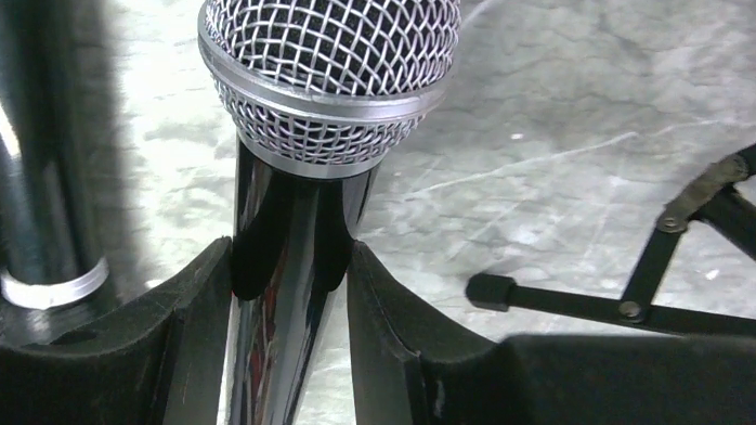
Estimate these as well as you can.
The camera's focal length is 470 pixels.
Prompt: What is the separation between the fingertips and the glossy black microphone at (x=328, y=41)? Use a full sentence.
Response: Right now, the glossy black microphone at (x=328, y=41) is 0.077 metres from the gripper tips.

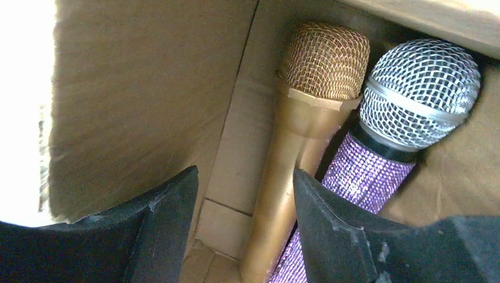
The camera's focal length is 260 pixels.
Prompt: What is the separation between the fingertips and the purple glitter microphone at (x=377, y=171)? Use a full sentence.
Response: Right now, the purple glitter microphone at (x=377, y=171) is 0.076 metres from the gripper tips.

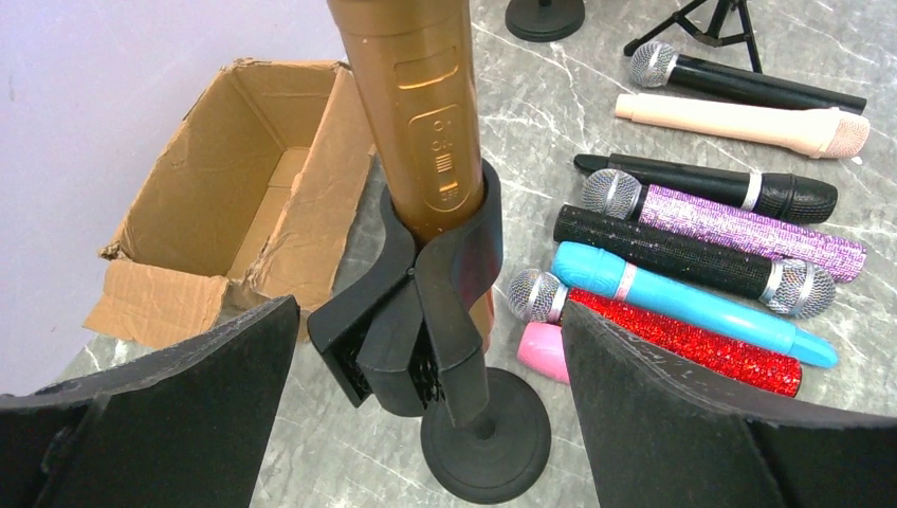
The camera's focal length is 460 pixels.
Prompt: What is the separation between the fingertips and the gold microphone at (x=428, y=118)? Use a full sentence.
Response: Right now, the gold microphone at (x=428, y=118) is 0.060 metres from the gripper tips.

